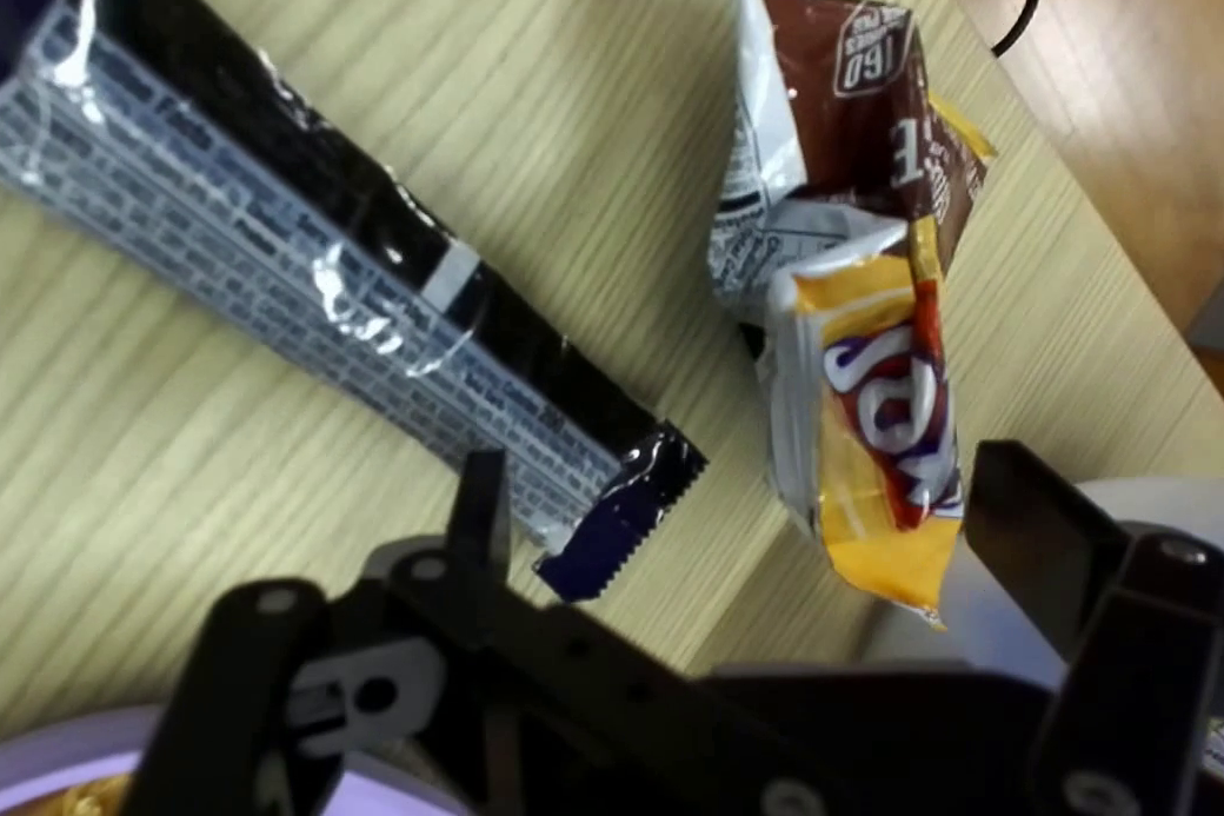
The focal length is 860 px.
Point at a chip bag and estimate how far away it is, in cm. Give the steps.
Position in the image: (856, 164)
Endpoints: (713, 284), (938, 303)
Size in pixels = √((938 - 713)² + (303 - 284)²) = 226 px
Actual size ≈ 4.5 cm
Distance = focal length × actual size / size in pixels = 860 × 4.5 / 226 = 17.1 cm
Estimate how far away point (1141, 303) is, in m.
0.292
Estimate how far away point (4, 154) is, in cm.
12.3
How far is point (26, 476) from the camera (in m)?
0.153
